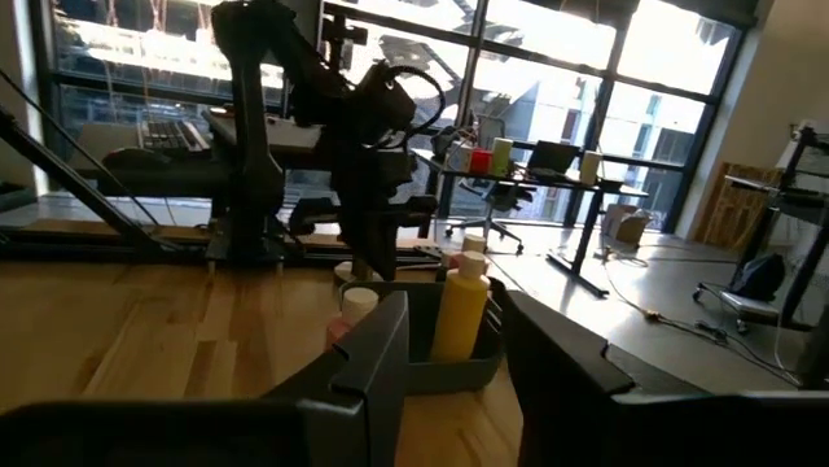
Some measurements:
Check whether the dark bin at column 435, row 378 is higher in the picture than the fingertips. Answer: No.
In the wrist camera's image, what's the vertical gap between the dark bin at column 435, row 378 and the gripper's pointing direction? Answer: You need 26.1 cm down.
